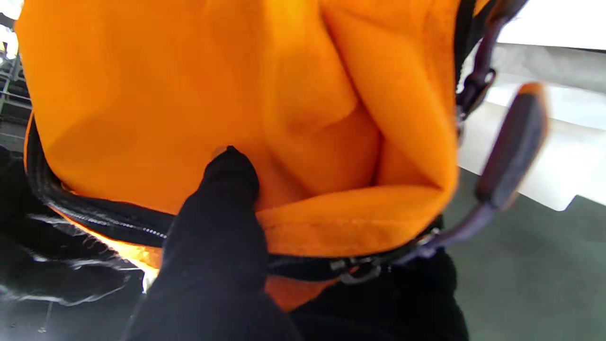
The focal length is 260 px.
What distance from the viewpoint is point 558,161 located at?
44.8 cm

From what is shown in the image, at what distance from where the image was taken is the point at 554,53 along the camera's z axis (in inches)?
17.89

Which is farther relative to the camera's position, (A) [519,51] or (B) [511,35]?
(A) [519,51]

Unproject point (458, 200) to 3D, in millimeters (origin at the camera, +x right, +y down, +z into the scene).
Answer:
(332, 40, 531)

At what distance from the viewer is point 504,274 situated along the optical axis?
46.7 cm

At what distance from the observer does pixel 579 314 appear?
1.330 ft

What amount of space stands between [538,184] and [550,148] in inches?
2.60

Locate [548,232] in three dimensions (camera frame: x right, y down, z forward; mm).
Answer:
(441, 91, 448)

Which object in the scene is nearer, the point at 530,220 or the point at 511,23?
the point at 511,23

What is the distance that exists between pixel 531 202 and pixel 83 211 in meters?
0.64

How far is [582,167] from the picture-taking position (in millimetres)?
428

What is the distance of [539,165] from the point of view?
0.47 m

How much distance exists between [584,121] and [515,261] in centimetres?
26.4

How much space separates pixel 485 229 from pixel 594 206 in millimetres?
160

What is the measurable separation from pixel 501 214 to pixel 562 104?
216mm

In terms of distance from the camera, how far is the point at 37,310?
8.349 ft

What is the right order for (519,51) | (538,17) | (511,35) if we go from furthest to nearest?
(519,51) → (511,35) → (538,17)

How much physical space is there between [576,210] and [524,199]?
0.07m

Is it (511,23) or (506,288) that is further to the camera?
(506,288)

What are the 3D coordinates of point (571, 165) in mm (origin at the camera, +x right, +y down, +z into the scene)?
(472, -27, 437)

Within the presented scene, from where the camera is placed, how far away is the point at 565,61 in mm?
443

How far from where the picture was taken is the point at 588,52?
42.8 cm

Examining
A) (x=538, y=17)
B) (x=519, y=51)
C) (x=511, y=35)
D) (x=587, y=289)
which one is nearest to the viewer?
(x=538, y=17)
